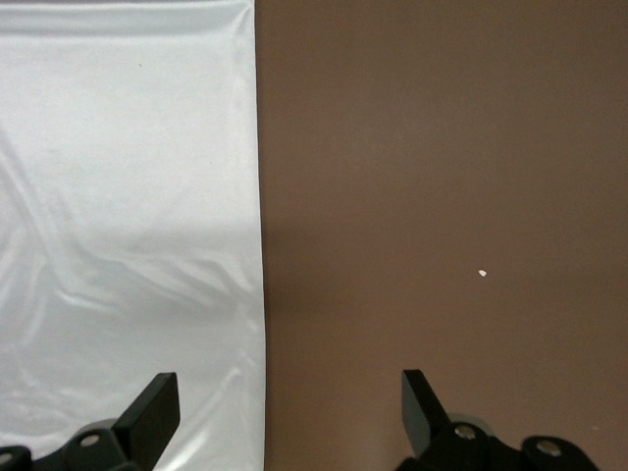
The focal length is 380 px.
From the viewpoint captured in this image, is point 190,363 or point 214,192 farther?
point 190,363

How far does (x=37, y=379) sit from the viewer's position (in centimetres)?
55.7

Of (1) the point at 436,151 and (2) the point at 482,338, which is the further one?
(2) the point at 482,338

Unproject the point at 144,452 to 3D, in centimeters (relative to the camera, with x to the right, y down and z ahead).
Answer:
(-5.4, 6.8, 11.9)

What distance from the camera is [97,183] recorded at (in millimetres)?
512

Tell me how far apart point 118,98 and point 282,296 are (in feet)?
1.125

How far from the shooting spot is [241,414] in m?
0.561

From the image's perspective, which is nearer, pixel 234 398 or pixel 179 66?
pixel 179 66

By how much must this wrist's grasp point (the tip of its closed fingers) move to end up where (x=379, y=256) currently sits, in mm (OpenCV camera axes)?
(97, -33, 361)

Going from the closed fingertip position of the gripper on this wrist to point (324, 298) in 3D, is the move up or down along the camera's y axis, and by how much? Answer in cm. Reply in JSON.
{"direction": "down", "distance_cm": 2.7}

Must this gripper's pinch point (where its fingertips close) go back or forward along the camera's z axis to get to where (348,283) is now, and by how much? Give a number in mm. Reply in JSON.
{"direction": "forward", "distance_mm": 368}

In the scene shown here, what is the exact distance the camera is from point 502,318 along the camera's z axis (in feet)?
1.761

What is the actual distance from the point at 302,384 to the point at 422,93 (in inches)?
17.20

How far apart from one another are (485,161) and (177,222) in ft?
1.391

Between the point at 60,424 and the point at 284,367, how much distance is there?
353 mm

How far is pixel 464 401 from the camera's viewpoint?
1.826ft

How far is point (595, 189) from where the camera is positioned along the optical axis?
1.668 feet

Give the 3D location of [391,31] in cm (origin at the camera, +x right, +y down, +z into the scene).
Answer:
(9.5, -26.2, 48.2)

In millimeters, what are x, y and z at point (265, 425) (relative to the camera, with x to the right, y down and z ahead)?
(-76, 282, 566)

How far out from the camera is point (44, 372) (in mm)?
555

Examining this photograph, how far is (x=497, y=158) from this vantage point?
0.504 meters

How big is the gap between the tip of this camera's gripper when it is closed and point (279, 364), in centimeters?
40.9

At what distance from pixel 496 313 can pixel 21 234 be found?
0.674m

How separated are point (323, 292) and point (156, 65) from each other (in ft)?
1.227

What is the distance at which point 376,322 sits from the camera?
54.0 cm
